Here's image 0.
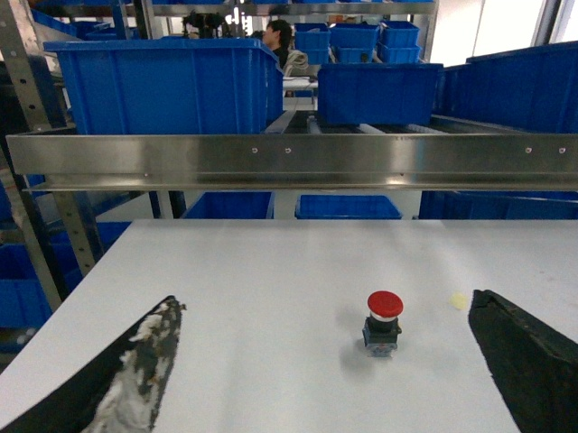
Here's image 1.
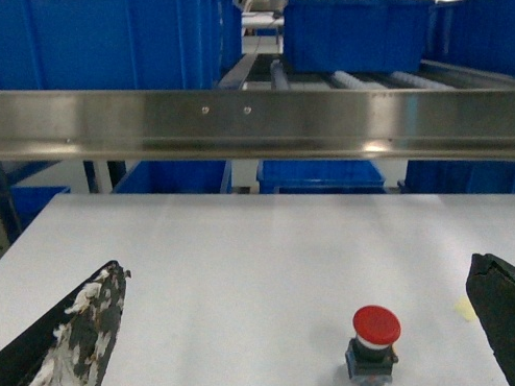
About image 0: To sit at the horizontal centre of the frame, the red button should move left.
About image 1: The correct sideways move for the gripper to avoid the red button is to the left.
